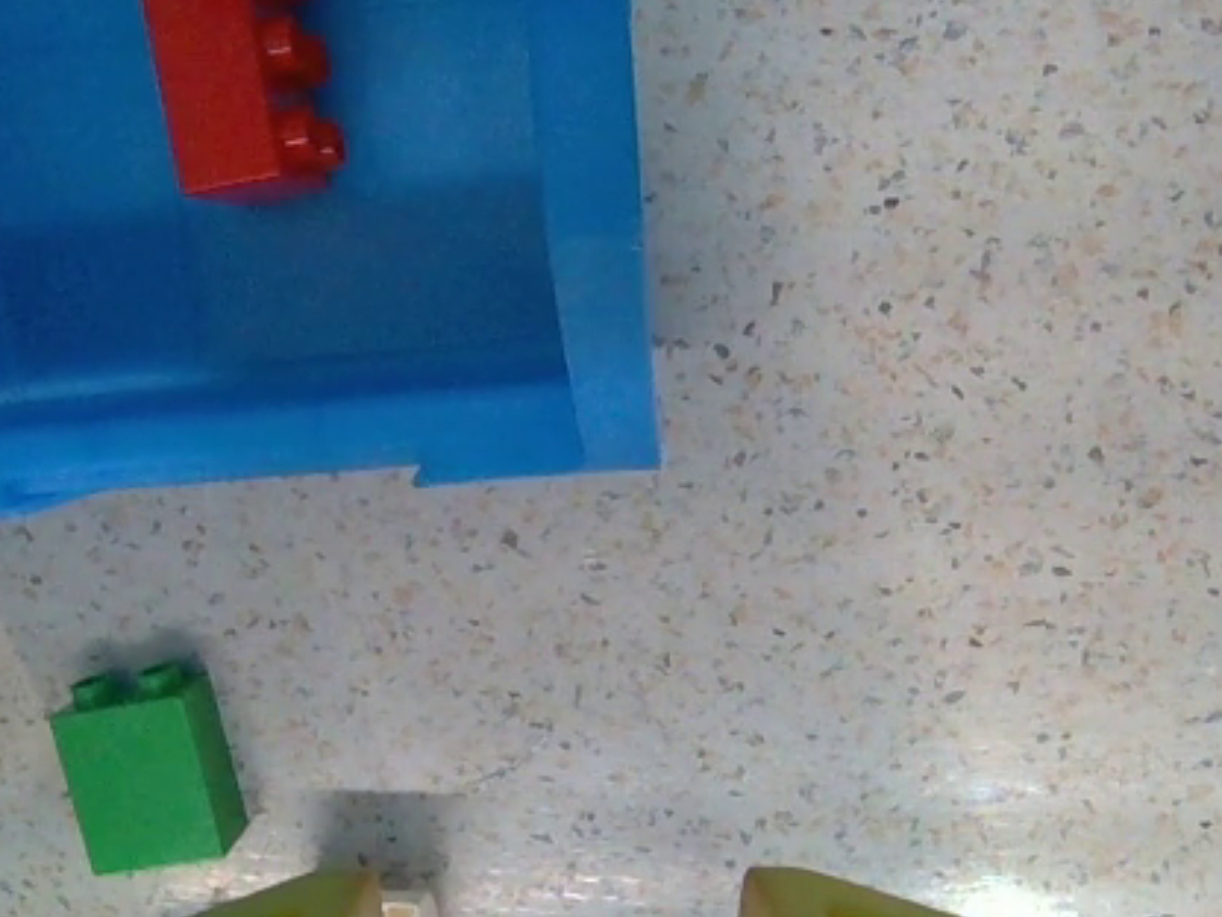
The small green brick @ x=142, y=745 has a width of 1.4 inches.
